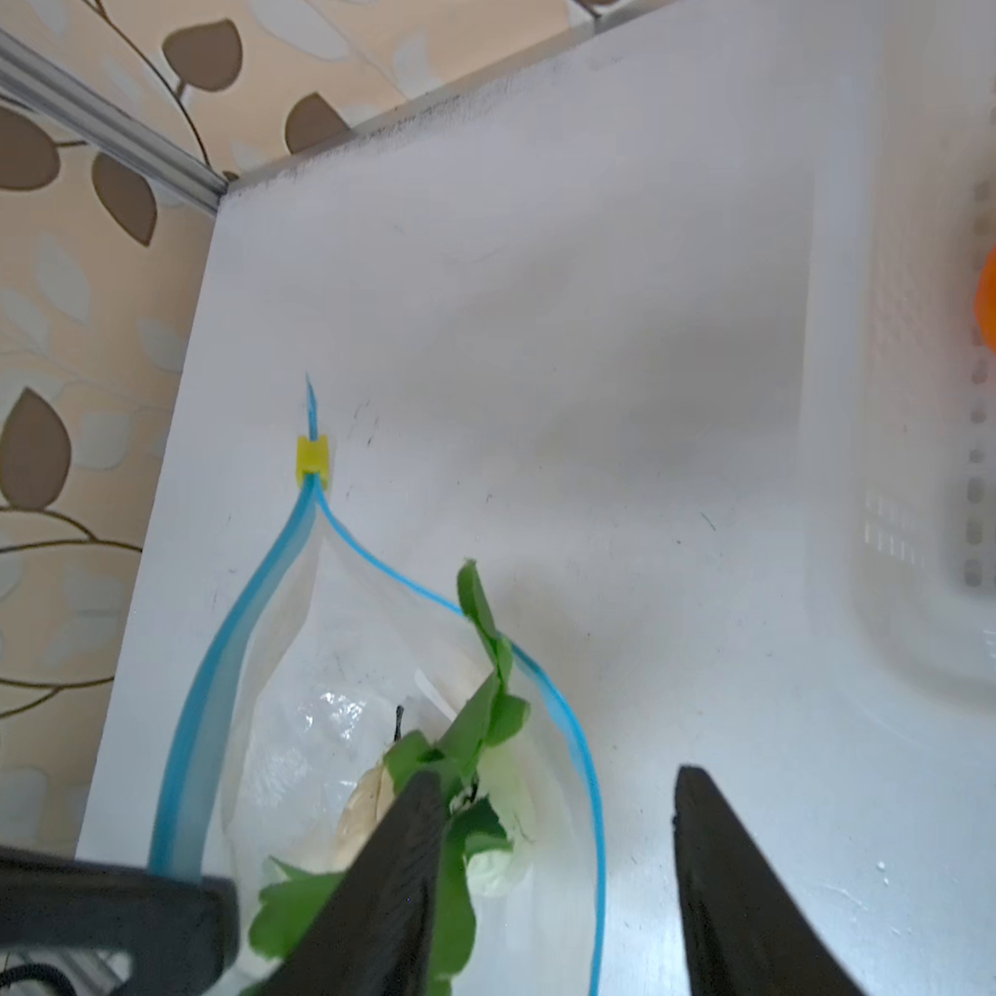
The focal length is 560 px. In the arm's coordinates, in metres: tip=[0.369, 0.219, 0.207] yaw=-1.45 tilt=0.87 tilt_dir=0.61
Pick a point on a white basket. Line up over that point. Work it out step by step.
White basket: pixel (854, 431)
Where the gripper would land: (760, 703)
Gap right in the image ≈ 0.053 m
Gap up in the image ≈ 0.081 m
Image right, in the arm's axes = (cos(yaw), sin(yaw)) = (cos(-1.45), sin(-1.45)) = (0.121, -0.993)
Image up, in the arm's axes = (-sin(yaw), cos(yaw)) = (0.993, 0.121)
Move = gap right · image right + gap up · image up = 0.053 · (0.121, -0.993) + 0.081 · (0.993, 0.121) = (0.087, -0.043) m
New position = tip + move = (0.369, 0.219) + (0.087, -0.043) = (0.456, 0.176) m
Length of the move = √(0.087² + (-0.043)²) = 0.097 m
Lined up already (within 0.02 m)? 0.097 ≥ 0.02, so no
